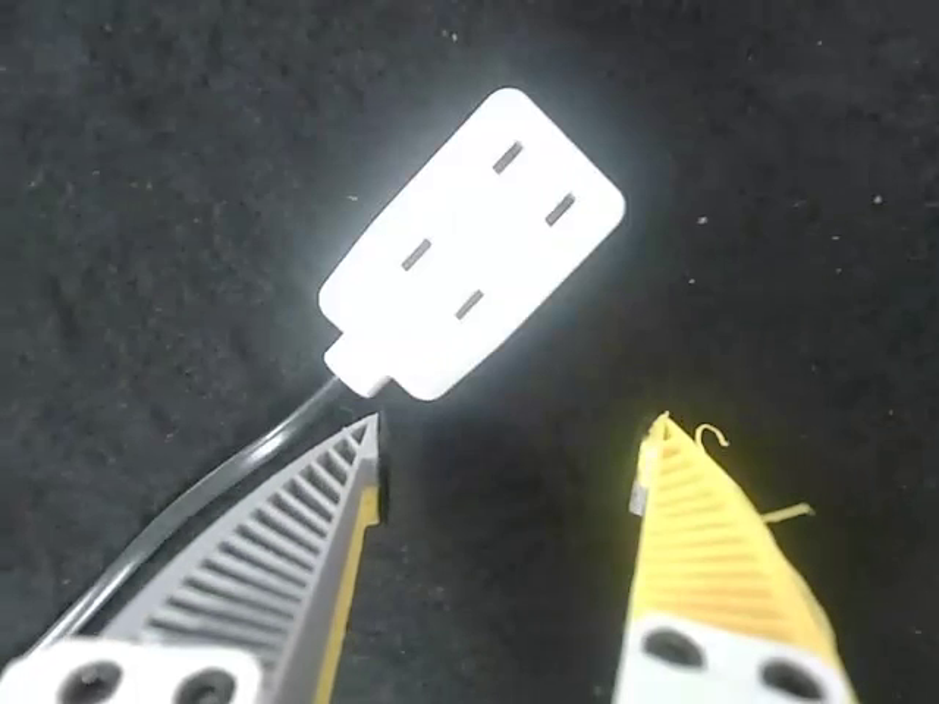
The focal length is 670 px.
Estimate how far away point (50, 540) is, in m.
0.138
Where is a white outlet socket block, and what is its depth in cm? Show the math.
Position in the image: (470, 242)
Opposite edges: (341, 380), (570, 143)
Size in pixels = sqrt((570 - 341)^2 + (380 - 143)^2) = 330 px
Physical size: about 5.9 cm
Distance from the camera = focal length * physical size / size in pixels = 670 * 5.9 / 330 = 12.0 cm
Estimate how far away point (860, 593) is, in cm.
13.9
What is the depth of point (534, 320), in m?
0.136
